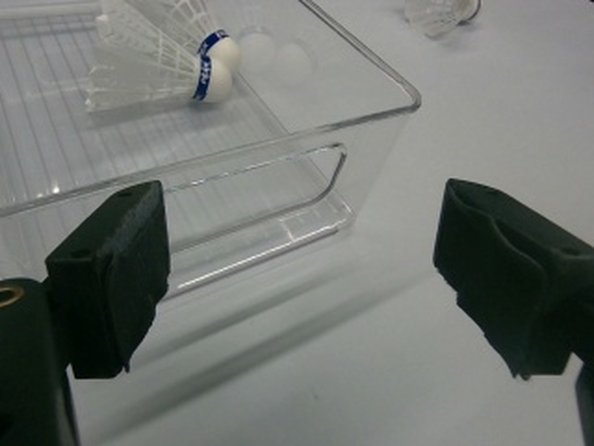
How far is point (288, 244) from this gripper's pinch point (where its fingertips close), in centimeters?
9.1

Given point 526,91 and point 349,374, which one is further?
point 526,91

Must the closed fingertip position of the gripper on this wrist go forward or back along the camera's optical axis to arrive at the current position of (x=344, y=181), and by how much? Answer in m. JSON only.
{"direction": "forward", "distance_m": 0.064}

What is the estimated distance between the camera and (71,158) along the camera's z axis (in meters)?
0.202

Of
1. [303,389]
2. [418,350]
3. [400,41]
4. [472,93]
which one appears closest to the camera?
[303,389]

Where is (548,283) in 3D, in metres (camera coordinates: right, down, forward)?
(0.045, 0.011, 0.074)

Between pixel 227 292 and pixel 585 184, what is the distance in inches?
10.08

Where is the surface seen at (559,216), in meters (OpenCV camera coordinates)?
(0.161, -0.004, 0.255)

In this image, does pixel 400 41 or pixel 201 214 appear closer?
pixel 201 214

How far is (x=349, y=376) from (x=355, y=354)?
0.40 inches

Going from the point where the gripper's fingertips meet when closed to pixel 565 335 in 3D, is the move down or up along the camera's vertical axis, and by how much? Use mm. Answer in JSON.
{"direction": "down", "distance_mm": 26}

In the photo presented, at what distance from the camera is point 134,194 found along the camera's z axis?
90mm

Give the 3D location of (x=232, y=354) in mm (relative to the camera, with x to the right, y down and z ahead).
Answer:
(-26, 52, 160)

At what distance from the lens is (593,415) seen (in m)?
0.066

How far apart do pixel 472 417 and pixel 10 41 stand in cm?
33.8

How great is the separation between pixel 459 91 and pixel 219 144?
0.209 metres

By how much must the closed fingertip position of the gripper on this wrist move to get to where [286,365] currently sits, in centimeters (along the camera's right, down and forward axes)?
(-0.3, 6.2, 5.4)

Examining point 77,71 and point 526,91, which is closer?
point 77,71

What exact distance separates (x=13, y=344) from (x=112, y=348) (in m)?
0.018

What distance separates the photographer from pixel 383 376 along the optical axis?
167 millimetres

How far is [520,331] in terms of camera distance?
0.080 metres

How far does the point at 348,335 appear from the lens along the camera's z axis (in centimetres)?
17.5

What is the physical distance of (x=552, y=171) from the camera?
0.284m

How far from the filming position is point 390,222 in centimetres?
22.2

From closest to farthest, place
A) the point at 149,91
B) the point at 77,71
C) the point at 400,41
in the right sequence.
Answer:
the point at 149,91 → the point at 77,71 → the point at 400,41

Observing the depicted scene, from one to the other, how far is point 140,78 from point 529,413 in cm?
23.9

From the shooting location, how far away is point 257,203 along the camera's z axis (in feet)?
0.686
